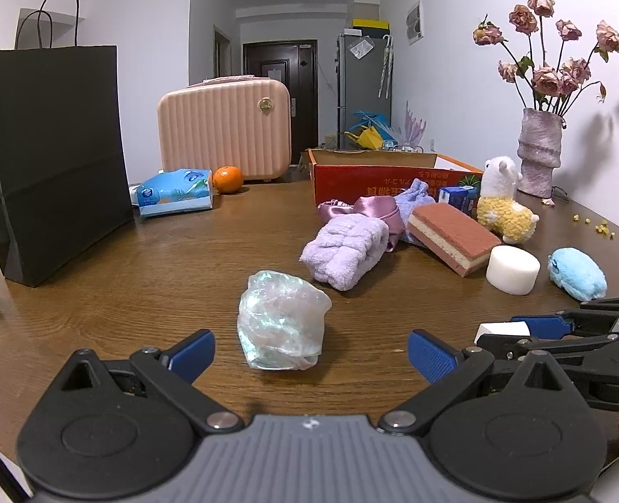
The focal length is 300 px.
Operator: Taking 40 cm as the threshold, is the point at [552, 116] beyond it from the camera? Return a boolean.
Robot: true
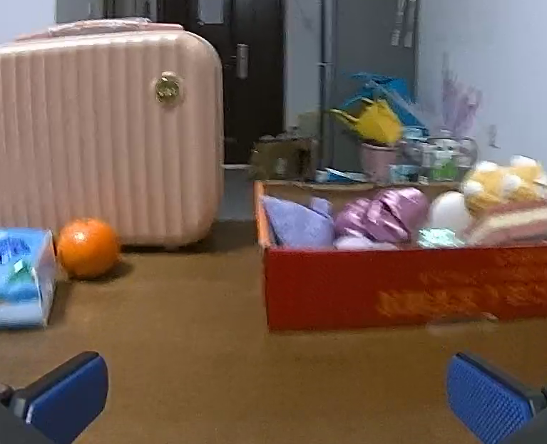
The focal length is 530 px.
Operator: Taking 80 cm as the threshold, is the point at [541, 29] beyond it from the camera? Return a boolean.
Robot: true
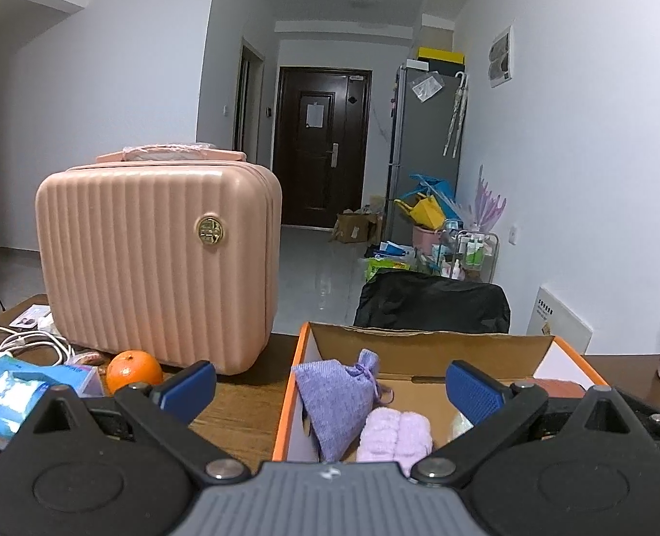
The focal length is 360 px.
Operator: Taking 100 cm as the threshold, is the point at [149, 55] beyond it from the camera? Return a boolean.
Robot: true
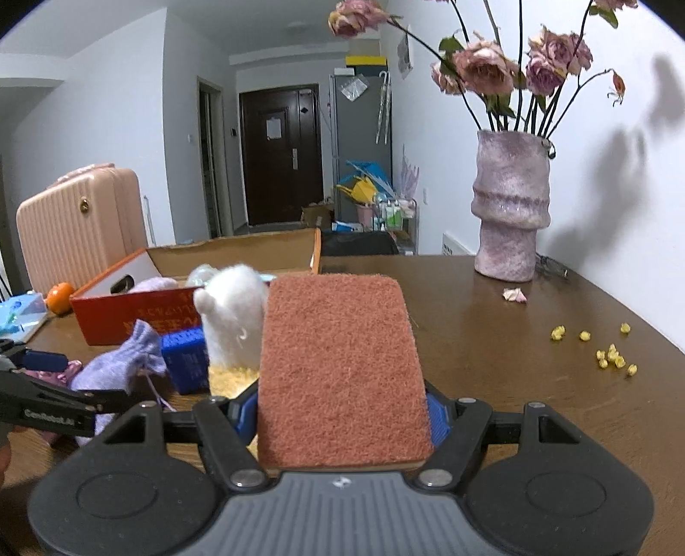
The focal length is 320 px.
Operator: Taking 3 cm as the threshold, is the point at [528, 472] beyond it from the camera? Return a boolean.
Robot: true
